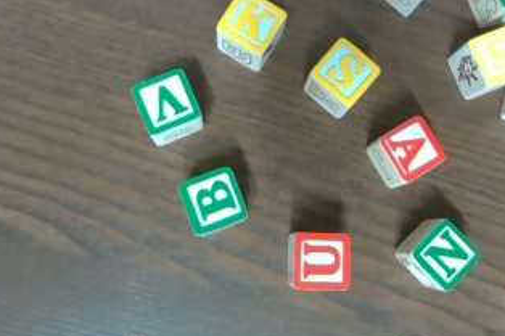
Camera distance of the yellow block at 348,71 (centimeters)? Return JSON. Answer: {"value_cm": 29.3}
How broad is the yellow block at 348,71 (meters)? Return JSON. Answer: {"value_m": 0.031}
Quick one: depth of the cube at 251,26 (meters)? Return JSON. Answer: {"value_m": 0.291}
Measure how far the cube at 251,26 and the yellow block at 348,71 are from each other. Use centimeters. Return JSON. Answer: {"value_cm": 5.9}
